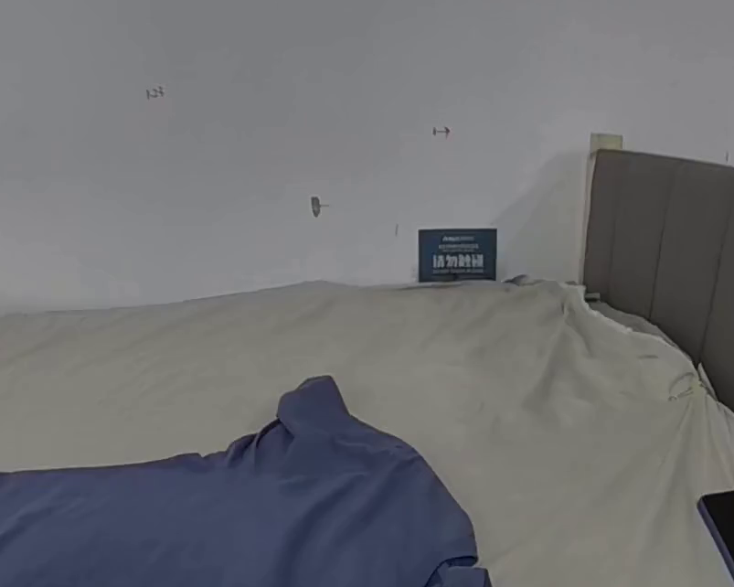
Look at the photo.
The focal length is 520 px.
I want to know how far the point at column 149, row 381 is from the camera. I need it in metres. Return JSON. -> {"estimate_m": 0.695}
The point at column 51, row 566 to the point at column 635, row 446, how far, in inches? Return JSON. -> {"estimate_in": 22.9}
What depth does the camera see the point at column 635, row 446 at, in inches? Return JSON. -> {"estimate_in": 18.9}
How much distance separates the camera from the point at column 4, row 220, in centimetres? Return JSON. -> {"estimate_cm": 109.4}
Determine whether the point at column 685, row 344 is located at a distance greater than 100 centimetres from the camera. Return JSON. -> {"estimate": false}
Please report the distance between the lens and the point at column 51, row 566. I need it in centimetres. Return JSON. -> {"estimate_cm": 35.6}
